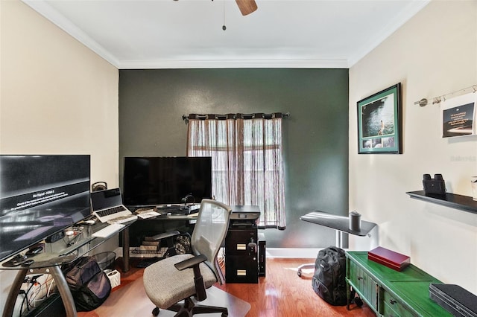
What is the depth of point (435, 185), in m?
1.397
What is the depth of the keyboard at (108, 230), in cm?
185.8
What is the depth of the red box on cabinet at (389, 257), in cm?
170.5
